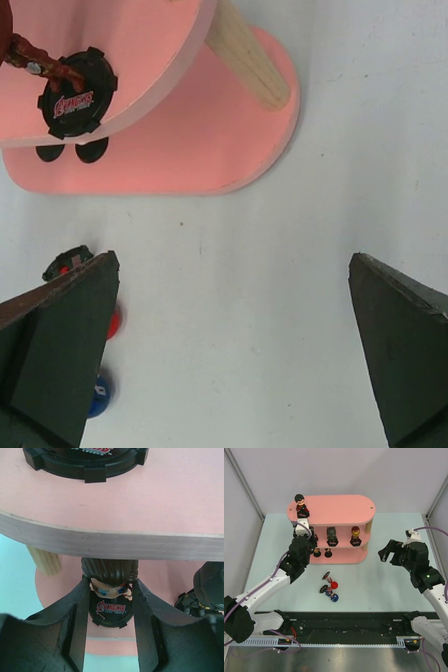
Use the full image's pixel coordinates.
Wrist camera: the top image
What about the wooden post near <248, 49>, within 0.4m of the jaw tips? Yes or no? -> Yes.
